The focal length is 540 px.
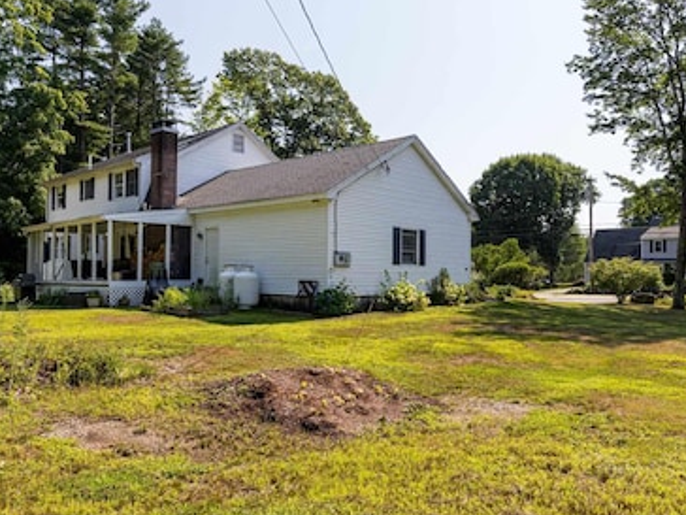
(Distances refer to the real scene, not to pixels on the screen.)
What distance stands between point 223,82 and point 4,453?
3607cm

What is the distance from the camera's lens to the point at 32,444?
4.43 m

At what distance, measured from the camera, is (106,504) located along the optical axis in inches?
133

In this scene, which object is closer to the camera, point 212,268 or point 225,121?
point 212,268

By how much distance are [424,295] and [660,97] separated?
1298cm

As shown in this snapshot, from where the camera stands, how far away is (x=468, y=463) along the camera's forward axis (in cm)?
399

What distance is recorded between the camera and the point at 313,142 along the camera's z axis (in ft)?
123

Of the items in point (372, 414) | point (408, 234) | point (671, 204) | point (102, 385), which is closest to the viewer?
point (372, 414)

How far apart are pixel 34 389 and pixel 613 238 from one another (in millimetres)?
58923

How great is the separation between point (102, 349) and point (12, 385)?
65.9 inches

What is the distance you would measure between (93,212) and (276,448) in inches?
868

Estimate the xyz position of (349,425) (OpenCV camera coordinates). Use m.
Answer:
(0.07, 1.55, 4.94)

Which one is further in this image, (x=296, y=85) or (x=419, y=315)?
(x=296, y=85)

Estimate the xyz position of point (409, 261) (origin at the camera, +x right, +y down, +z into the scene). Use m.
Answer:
(2.20, 0.14, 17.27)

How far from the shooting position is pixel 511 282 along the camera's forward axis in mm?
28288

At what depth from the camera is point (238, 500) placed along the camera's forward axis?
3414 millimetres

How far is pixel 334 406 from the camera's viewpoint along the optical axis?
530 cm

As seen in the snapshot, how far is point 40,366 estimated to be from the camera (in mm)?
6453

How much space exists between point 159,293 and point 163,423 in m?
12.6

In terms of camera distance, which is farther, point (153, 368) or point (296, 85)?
point (296, 85)

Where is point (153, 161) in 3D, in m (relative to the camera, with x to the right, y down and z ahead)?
(-6.81, -3.47, 20.08)

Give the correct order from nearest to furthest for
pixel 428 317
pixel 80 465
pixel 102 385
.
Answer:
pixel 80 465, pixel 102 385, pixel 428 317

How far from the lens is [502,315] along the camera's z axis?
14.8m
